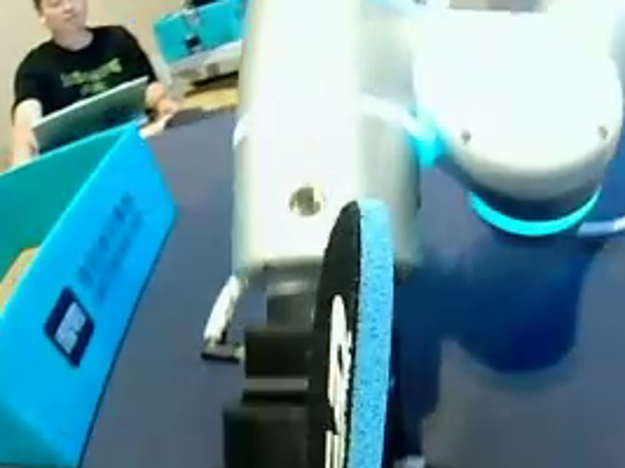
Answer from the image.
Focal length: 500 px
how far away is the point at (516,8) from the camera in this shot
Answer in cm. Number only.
170.1
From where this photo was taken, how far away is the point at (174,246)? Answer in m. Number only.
0.585
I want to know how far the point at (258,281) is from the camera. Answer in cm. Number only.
23.0
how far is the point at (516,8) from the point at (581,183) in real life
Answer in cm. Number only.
184.9
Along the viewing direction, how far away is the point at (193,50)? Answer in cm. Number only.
163.1
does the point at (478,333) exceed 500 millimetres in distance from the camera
No.
